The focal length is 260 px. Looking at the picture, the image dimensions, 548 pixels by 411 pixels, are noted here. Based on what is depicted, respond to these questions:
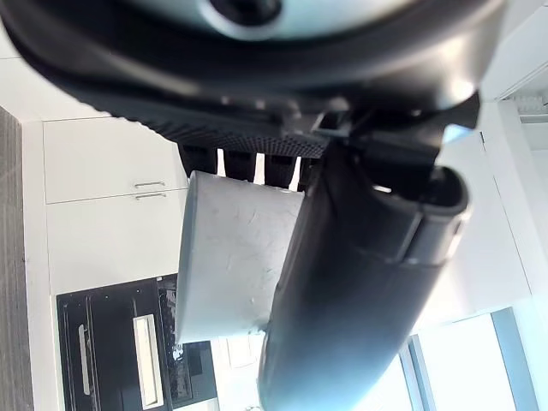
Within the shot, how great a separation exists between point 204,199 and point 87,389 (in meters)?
1.42

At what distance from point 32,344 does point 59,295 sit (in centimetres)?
20.0

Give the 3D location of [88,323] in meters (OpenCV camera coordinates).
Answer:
(-0.835, 0.462, 1.112)

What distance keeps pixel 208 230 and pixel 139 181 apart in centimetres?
134.8

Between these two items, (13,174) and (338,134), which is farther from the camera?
(13,174)

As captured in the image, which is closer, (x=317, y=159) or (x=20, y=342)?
(x=317, y=159)

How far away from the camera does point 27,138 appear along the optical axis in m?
1.22

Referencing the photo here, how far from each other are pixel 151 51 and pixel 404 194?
0.06 meters

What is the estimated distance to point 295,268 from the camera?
7.3 centimetres

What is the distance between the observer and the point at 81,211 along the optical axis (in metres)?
1.19

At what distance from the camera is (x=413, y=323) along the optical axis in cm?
7.3

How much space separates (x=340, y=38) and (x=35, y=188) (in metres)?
1.61

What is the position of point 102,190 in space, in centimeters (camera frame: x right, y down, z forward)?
(-85.4, -11.3, 122.5)

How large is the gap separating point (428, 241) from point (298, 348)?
48 mm

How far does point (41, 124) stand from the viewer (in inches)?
48.79

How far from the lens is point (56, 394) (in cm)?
101.9

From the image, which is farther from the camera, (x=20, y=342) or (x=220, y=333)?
(x=20, y=342)

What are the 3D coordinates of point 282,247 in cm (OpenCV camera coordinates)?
(-0.1, 1.4, 10.7)

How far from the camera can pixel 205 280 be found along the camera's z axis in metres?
0.10

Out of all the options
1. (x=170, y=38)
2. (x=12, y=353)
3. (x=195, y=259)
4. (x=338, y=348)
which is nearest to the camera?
(x=170, y=38)

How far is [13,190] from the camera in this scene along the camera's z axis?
1.09 m

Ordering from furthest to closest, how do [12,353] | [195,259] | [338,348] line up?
[12,353] > [195,259] > [338,348]

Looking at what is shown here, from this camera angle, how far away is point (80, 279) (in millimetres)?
1127
